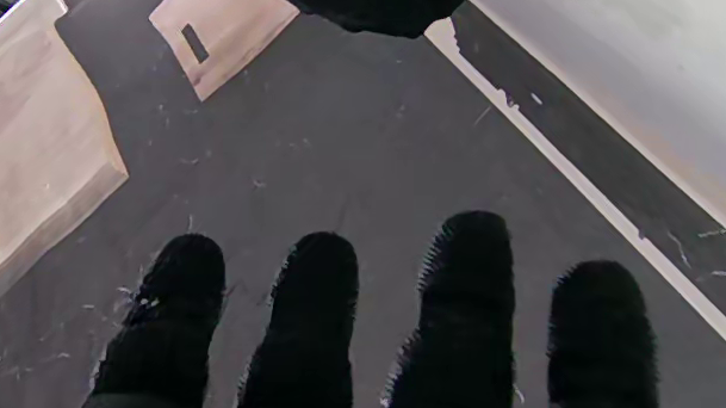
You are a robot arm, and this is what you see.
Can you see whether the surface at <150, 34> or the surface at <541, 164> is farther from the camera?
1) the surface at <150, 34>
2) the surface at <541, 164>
1) the surface at <150, 34>
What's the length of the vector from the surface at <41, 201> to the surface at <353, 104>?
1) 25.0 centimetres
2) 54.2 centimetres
2) 54.2 centimetres
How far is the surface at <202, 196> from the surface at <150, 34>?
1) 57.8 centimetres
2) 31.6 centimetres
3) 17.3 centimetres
2) 31.6 centimetres
